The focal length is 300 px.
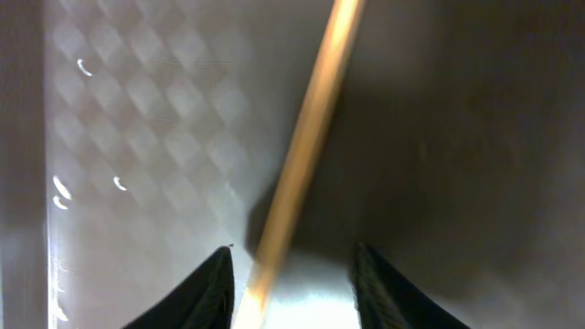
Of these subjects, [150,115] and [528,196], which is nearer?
[528,196]

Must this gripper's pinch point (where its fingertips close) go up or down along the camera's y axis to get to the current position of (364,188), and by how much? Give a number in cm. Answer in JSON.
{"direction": "up", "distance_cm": 2.7}

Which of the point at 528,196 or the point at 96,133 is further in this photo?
the point at 96,133

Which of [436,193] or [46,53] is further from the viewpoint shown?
[46,53]

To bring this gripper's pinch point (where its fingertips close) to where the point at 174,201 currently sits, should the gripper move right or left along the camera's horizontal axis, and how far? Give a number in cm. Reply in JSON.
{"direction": "left", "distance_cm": 4.5}

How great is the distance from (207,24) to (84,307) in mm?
135

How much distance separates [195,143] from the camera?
110 mm

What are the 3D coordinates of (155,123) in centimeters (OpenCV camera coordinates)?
(-5.1, -1.5, 11.4)

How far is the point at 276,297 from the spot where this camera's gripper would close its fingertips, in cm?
2.0

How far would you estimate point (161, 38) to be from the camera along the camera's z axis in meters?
0.109

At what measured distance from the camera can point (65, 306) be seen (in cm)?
13.6

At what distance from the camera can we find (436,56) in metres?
0.087

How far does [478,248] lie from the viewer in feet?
0.293

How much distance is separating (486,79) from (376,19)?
1.43 inches

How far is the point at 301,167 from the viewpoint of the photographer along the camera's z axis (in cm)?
10.1

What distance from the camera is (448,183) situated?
0.294 ft

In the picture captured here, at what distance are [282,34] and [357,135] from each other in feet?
0.136

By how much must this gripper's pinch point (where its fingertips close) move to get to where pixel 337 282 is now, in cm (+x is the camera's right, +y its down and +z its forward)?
(1.7, 0.6, 0.6)

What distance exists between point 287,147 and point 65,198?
104 millimetres

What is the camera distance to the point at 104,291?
0.129 metres

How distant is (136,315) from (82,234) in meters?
0.043

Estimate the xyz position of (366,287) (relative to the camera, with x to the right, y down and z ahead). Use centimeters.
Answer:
(2.3, 3.8, 9.0)

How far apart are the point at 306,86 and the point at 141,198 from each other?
0.079 m

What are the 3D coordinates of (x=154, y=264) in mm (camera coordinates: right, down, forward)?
(-56, 42, 121)

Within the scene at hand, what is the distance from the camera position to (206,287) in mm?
71
